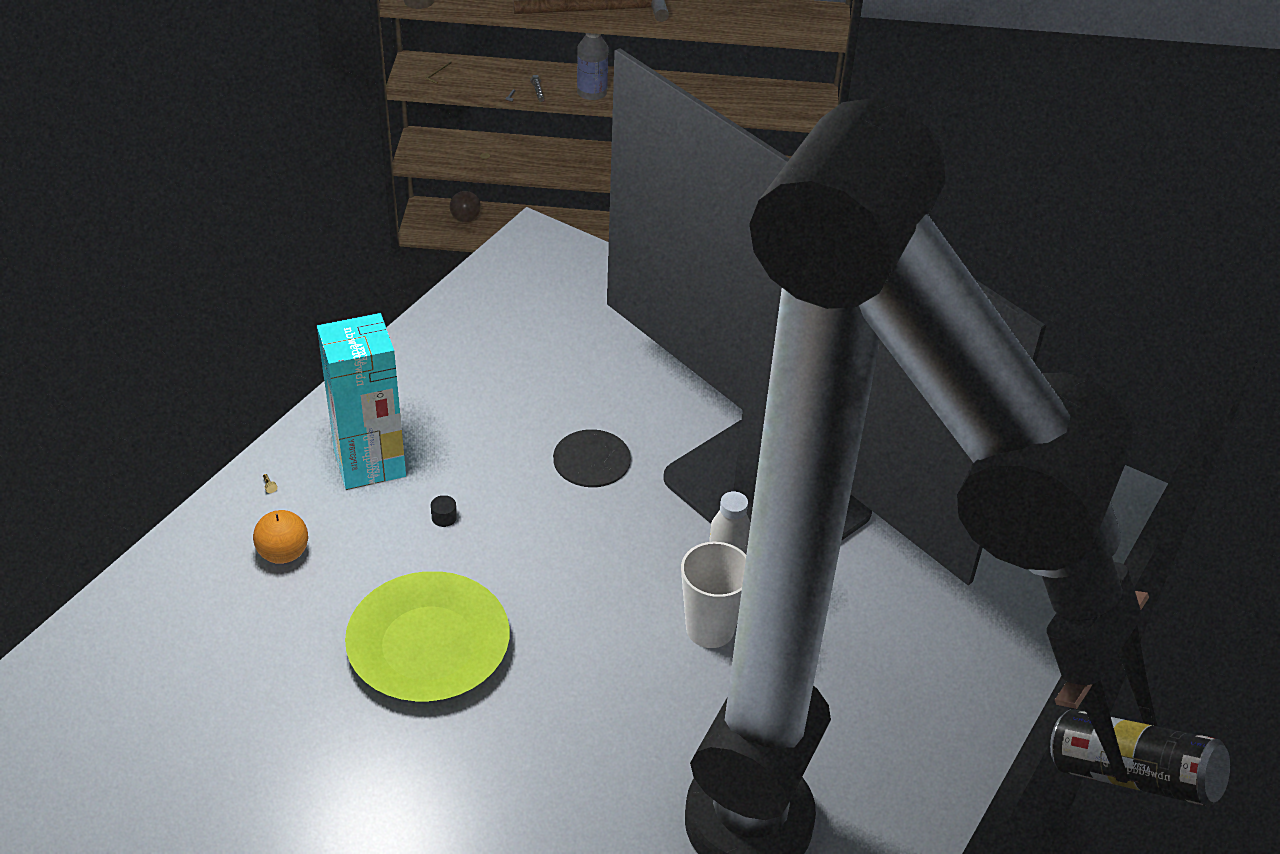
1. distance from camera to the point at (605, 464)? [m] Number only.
1.99
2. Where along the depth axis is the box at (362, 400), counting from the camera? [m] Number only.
1.86
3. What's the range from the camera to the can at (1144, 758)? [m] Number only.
1.28
